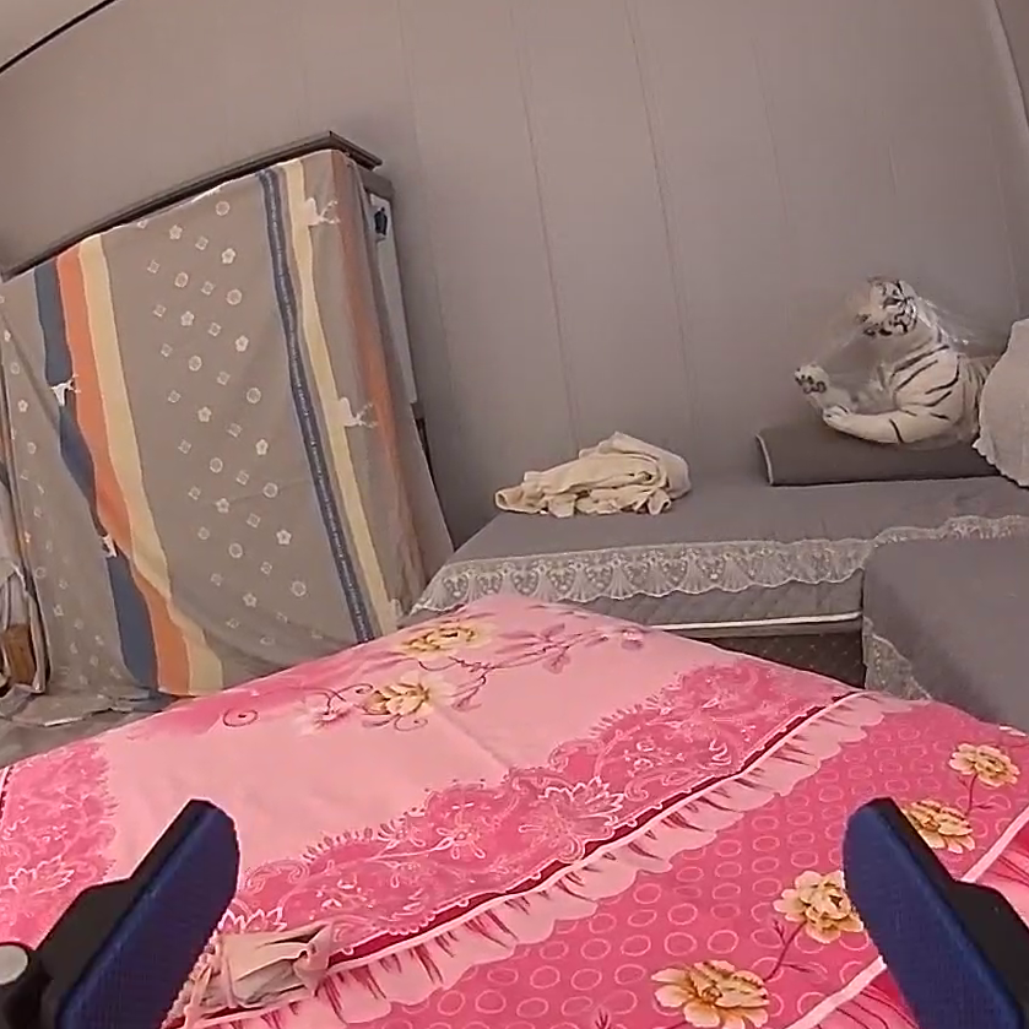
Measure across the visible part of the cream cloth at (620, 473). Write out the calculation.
Physical size ~ 46.7 cm
Endpoints: (523, 477), (688, 471)
Size in the image = sqrt((688 - 523)**2 + (477 - 471)**2) = 165 px
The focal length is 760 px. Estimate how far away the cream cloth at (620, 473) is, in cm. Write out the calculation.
Distance = focal length * physical size / size in the image = 760 * 46.7 / 165 = 215.1 cm
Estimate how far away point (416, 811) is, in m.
0.504
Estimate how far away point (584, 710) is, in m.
0.611
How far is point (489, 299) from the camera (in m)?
2.400
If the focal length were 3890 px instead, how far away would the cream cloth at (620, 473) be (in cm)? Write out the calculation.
Distance = focal length * physical size / size in the image = 3890 * 46.7 / 165 = 1101.0 cm
